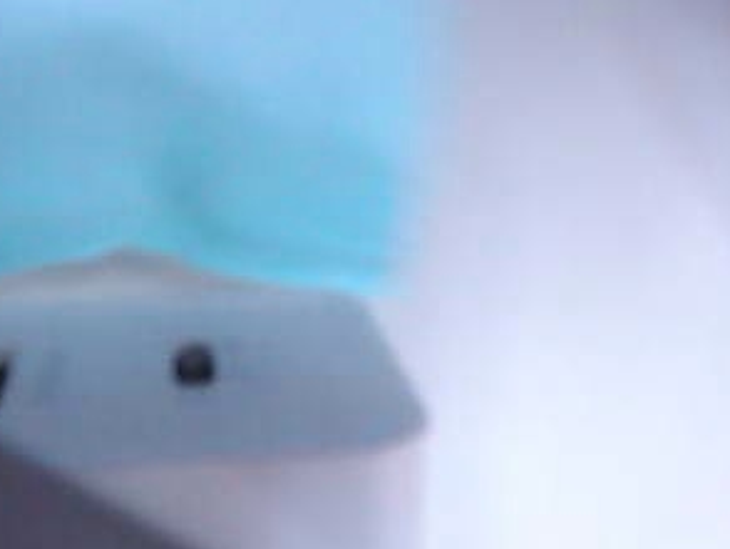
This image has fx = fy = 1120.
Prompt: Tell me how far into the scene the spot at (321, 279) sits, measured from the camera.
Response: I'd estimate 15 centimeters.

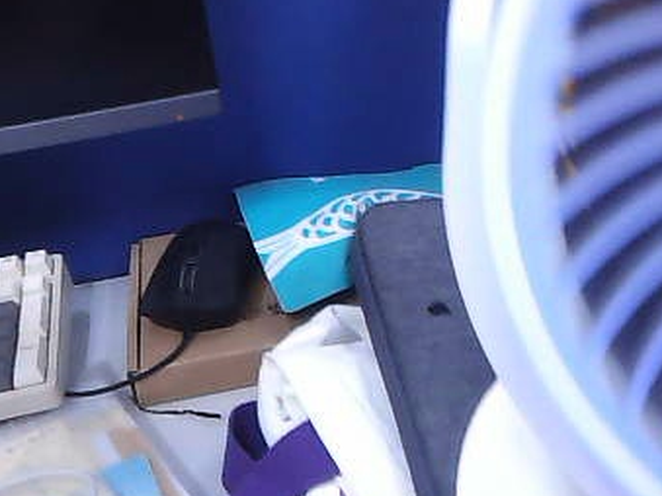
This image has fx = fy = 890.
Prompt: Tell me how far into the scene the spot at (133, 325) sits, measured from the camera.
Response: I'd estimate 59 centimeters.

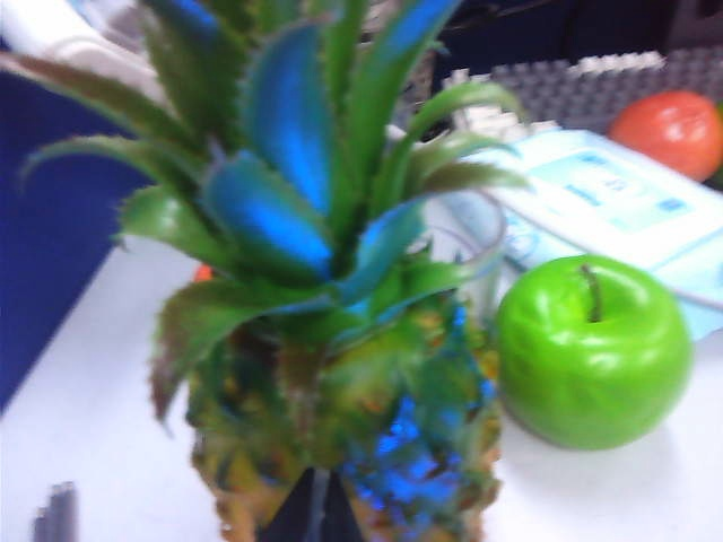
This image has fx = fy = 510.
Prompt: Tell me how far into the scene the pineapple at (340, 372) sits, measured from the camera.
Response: I'd estimate 12 centimeters.

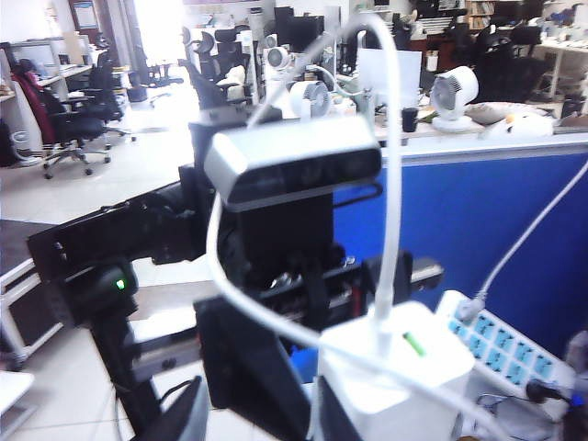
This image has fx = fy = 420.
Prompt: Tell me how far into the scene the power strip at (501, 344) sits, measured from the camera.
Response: I'd estimate 72 centimeters.

